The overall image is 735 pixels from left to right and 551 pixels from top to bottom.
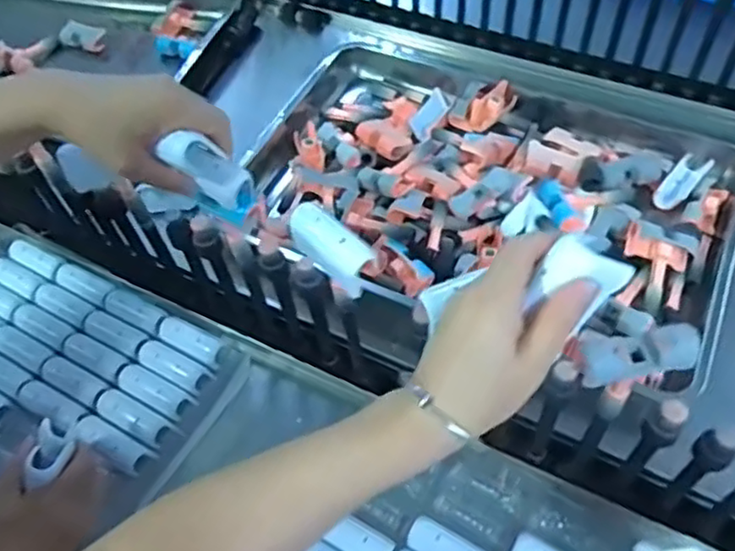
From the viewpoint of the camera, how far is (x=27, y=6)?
1.18 metres

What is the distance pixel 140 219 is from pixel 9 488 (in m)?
0.27

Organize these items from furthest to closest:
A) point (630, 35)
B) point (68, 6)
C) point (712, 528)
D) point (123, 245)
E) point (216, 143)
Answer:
point (68, 6) > point (630, 35) > point (123, 245) > point (712, 528) > point (216, 143)

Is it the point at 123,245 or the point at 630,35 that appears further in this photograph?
the point at 630,35

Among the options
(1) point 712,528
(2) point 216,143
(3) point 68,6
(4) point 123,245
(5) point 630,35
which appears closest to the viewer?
(2) point 216,143

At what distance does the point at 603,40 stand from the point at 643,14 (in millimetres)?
64

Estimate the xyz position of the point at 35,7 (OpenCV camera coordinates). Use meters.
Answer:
(-0.591, -0.479, 1.187)

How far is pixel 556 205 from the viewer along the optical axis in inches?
31.01

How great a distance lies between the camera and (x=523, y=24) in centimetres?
98.2

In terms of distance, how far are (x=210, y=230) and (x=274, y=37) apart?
2.283 ft

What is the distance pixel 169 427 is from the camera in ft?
2.13

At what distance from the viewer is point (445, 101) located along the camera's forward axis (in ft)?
3.05

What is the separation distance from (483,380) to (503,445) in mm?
303

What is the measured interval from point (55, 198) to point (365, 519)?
48.6cm

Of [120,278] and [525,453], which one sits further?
[120,278]

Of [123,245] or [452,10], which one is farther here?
[452,10]

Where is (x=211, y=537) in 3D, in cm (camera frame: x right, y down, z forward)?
(-8.2, 13.7, 34.9)

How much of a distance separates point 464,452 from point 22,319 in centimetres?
49.3

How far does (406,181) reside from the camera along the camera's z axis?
82.5cm

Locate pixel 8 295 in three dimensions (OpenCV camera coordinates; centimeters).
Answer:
(-40.2, 2.2, 74.4)

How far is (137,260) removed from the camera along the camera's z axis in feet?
2.48

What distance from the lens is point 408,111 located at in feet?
3.04

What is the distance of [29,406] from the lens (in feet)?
2.21
